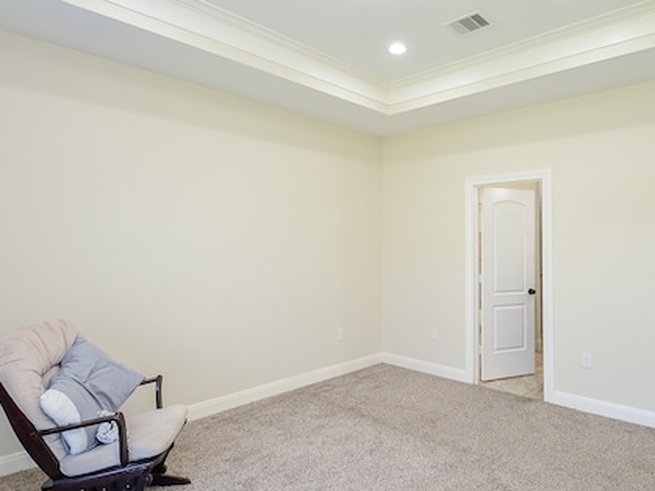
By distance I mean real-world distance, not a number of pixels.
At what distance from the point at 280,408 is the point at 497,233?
9.27ft

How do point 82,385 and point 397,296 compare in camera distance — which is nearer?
point 82,385

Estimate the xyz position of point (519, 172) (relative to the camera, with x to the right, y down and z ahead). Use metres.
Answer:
(1.87, -0.70, 4.14)

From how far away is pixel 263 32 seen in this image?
3.46 metres

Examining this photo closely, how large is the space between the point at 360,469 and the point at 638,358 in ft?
7.90

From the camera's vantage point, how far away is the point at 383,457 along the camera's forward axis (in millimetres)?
2986

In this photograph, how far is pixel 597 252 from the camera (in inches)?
141

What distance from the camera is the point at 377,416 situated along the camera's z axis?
3.71 m

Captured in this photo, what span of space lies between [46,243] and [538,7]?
3644 millimetres

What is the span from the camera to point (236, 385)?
4119mm

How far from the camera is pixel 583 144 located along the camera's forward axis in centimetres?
368

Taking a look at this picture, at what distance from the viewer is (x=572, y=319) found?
372cm

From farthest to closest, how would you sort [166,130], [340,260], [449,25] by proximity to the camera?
[340,260]
[166,130]
[449,25]

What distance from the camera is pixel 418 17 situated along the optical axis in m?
3.11

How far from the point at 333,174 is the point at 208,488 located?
323 centimetres

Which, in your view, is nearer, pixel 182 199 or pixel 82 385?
pixel 82 385

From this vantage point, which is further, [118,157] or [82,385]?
[118,157]

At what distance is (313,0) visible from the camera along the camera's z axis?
9.86ft

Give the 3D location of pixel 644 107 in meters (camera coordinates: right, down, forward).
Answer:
(2.55, -1.11, 3.32)

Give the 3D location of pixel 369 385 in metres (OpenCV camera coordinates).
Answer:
(0.45, 1.44, 4.54)

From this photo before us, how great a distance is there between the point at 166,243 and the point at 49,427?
1734 mm

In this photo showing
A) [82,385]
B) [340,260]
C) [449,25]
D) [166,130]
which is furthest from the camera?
[340,260]

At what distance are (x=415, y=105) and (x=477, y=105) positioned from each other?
596mm
